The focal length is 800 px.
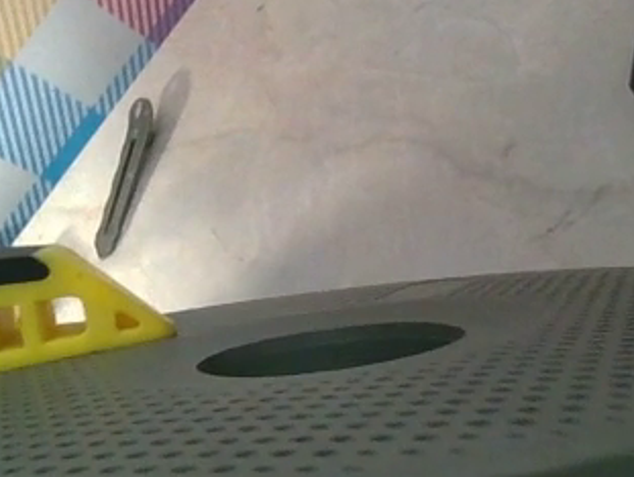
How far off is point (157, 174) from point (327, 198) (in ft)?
0.63

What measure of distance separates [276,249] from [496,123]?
0.16 metres

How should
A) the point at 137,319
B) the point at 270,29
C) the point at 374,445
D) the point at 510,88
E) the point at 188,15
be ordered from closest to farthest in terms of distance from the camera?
the point at 374,445 → the point at 137,319 → the point at 510,88 → the point at 270,29 → the point at 188,15

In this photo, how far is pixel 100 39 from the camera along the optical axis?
2.487ft

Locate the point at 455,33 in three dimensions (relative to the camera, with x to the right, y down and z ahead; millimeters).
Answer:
(85, -125, 486)

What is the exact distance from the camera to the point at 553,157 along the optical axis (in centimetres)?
40.5

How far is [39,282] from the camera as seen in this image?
18.3 centimetres

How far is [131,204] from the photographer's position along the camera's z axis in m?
0.65

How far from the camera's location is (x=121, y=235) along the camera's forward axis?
64.0cm

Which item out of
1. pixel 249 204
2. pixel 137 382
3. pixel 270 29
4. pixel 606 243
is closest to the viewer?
pixel 137 382

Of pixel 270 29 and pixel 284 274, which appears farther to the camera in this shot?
pixel 270 29

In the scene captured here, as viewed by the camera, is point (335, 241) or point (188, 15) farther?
point (188, 15)

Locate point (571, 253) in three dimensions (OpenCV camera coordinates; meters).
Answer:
(0.122, 0.007, 0.378)

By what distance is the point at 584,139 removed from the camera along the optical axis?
39.8cm

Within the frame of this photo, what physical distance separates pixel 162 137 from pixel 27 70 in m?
0.18

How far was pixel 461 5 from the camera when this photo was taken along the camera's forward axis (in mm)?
492

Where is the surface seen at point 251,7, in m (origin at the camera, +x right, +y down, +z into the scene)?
(-0.052, -0.187, 0.649)

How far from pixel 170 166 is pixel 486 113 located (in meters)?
0.28

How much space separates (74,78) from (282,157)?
0.32 metres

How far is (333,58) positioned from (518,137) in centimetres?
17.6

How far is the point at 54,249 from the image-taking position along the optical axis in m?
0.19

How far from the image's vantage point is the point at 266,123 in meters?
0.57

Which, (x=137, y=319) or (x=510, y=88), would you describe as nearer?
(x=137, y=319)
